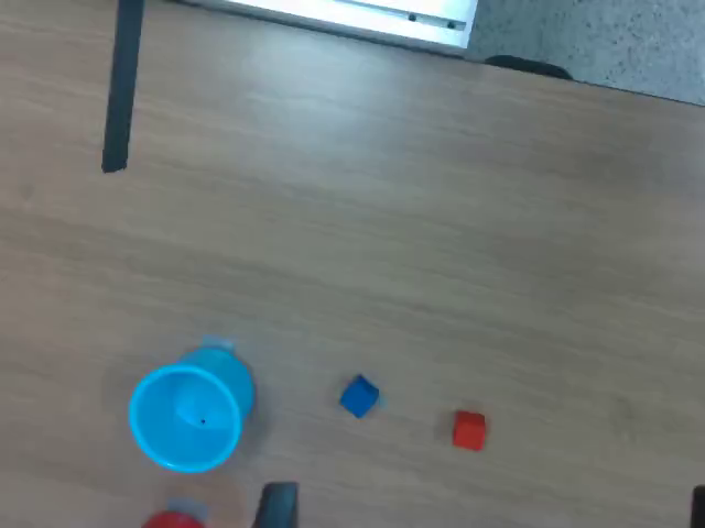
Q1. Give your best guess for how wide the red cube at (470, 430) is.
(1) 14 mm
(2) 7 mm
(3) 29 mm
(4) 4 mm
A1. 3

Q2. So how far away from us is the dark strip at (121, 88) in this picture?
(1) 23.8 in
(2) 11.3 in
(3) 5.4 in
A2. 1

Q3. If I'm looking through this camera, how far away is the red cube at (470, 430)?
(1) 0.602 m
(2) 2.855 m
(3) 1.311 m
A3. 1

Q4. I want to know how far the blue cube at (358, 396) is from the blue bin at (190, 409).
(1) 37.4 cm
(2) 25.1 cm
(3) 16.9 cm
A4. 3

